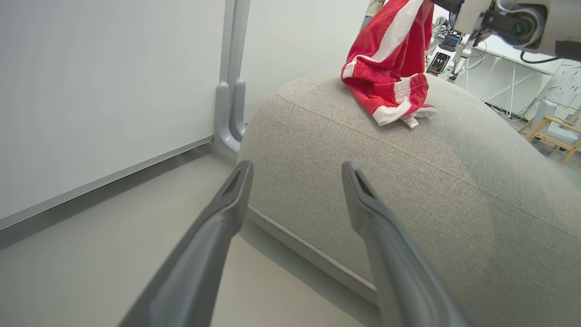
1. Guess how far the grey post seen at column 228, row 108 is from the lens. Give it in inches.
24.7 in
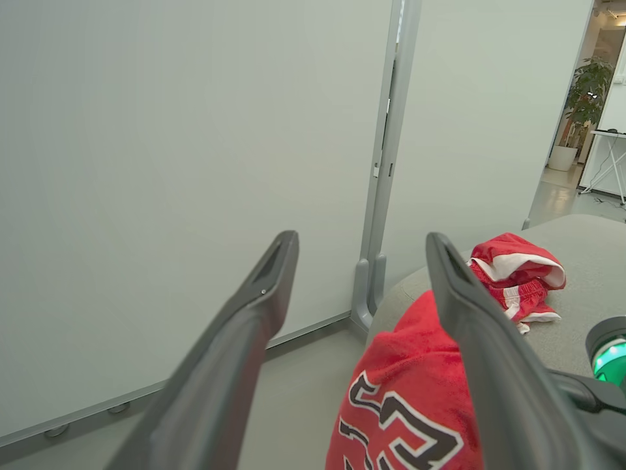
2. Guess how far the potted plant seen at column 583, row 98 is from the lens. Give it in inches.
127.0 in
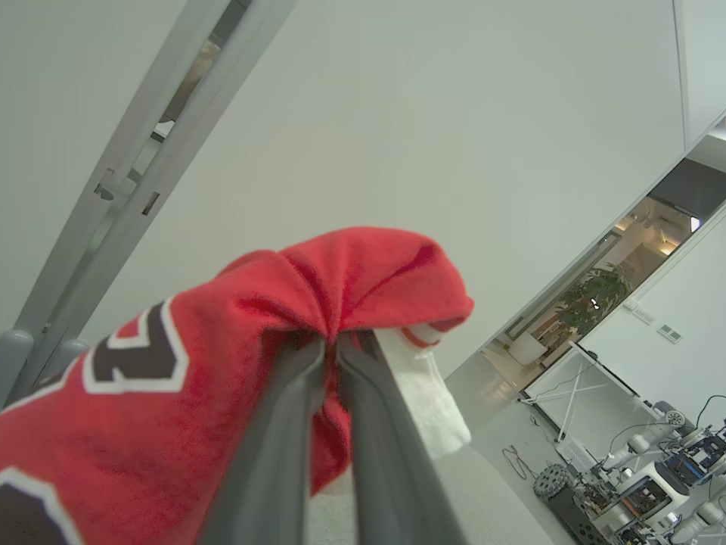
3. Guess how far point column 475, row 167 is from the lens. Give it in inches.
26.7 in
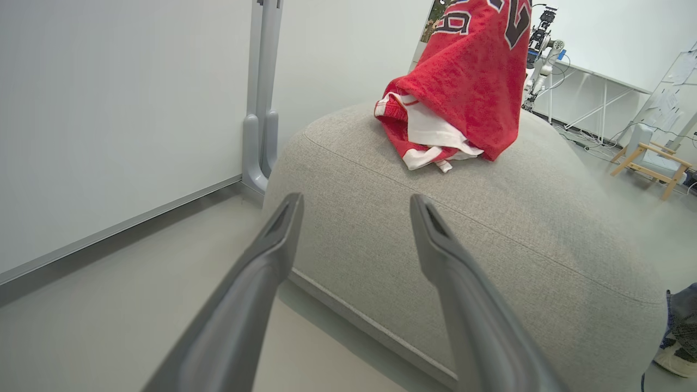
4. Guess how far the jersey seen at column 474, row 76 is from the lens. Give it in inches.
12.9 in
